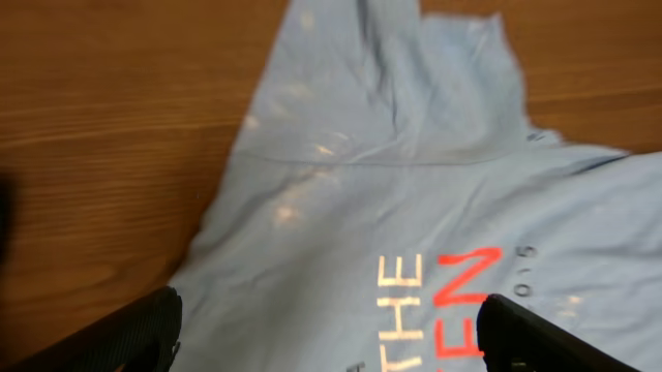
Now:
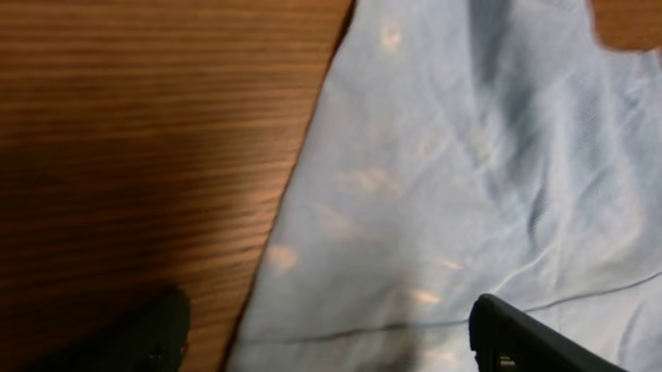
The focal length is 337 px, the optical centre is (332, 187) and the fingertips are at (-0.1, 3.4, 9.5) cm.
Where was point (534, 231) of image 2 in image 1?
[395, 123]
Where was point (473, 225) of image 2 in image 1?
[356, 117]
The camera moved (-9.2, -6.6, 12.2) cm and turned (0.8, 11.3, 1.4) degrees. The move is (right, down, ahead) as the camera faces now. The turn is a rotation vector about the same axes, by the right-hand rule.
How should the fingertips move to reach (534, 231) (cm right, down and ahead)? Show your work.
Same point in image 1: (395, 123)
Lens distortion: small
Without the rotation = (395, 123) rotated by (-0.8, -11.3, -1.4) degrees = (326, 128)
Disparity in x = 326 - 534 = -208 px
Pixels from centre = 326 - 332 = -6 px
Depth = (focal length * move right - pixels from centre * move ahead) / disparity = (337 * (-9.2) - (-6) * 12.2) / (-208) = (-3100.4 - (-73.2)) / (-208) = -3027.2 / (-208) = 14.6 cm
Right of the camera = (x - centre x) * depth / focal length = (534 - 332) * 14.6 / 337 = 8.8 cm
Down from the camera = (y - centre y) * depth / focal length = (231 - 187) * 14.6 / 337 = 1.9 cm
Offset = (right, down, depth) - fingertips = (8.8, 1.9, 14.6) - (-0.1, 3.4, 9.5) = (8.9, -1.5, 5.1) cm
Between the fingers? no
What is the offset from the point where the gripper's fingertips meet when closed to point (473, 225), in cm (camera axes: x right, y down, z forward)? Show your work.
Same point in image 1: (356, 117)
Lens distortion: small
Without the rotation = (356, 117) rotated by (-0.8, -11.3, -1.4) degrees = (288, 122)
Disparity in x = 288 - 473 = -185 px
Pixels from centre = 288 - 332 = -44 px
Depth = (focal length * move right - pixels from centre * move ahead) / disparity = (337 * (-9.2) - (-44) * 12.2) / (-185) = (-3100.4 - (-536.8)) / (-185) = -2563.6 / (-185) = 13.9 cm
Right of the camera = (x - centre x) * depth / focal length = (473 - 332) * 13.9 / 337 = 5.8 cm
Down from the camera = (y - centre y) * depth / focal length = (225 - 187) * 13.9 / 337 = 1.6 cm
Offset = (right, down, depth) - fingertips = (5.8, 1.6, 13.9) - (-0.1, 3.4, 9.5) = (5.9, -1.8, 4.4) cm
Between the fingers? no
